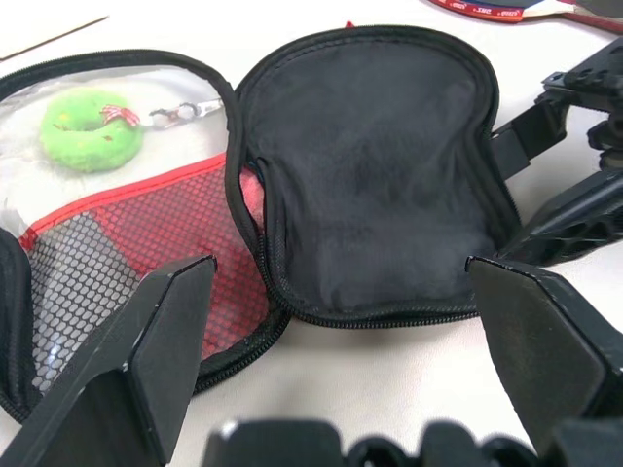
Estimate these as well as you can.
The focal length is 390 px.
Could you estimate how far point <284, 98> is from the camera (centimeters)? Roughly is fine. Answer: About 25 centimeters.
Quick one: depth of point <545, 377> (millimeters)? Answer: About 71 millimeters.
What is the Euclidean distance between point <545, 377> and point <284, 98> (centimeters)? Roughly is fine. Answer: About 22 centimeters.
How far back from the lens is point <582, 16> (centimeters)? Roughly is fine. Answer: About 35 centimeters.
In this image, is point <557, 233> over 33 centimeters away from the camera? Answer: No.
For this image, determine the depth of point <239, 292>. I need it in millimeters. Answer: About 180 millimeters.
